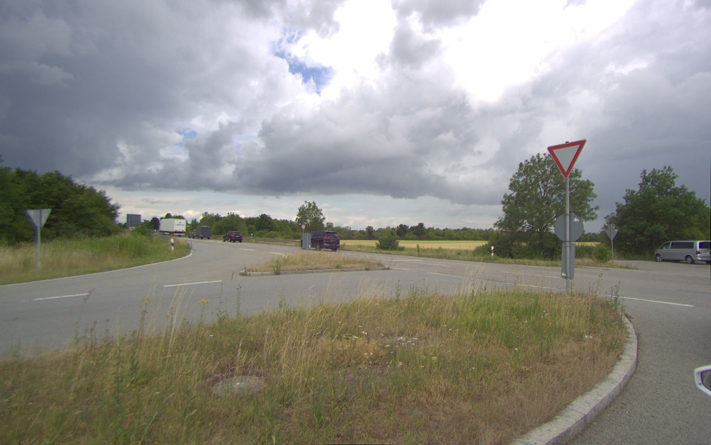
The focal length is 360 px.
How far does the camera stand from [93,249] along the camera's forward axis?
18.3 metres

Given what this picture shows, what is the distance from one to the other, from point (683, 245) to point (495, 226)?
53.0 feet

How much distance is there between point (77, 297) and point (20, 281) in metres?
4.52

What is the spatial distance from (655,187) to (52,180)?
183 ft

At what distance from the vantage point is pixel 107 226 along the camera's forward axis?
32857 millimetres

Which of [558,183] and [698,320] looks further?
[558,183]

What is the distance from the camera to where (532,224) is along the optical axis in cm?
2792

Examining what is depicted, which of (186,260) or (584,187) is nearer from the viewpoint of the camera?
(186,260)

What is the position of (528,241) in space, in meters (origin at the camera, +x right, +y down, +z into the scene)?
(14.51, 1.32, 31.01)

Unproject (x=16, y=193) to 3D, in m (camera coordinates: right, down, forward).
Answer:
(-22.85, -2.04, 24.40)

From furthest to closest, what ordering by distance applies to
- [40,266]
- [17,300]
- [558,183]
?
[558,183], [40,266], [17,300]

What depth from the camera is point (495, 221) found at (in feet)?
108

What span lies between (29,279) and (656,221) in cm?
4700

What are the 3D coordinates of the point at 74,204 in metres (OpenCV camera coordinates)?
(-24.03, -1.66, 30.89)

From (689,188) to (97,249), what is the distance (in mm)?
47866

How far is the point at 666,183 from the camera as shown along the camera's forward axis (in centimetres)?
3742

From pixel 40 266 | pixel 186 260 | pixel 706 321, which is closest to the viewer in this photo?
pixel 706 321

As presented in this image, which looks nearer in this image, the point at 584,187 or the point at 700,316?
the point at 700,316

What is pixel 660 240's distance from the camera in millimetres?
42217

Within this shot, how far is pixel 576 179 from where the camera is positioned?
2959cm

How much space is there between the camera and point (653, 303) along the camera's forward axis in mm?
7975

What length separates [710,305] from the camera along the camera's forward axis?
7.84 metres

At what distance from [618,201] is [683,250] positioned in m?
8.53
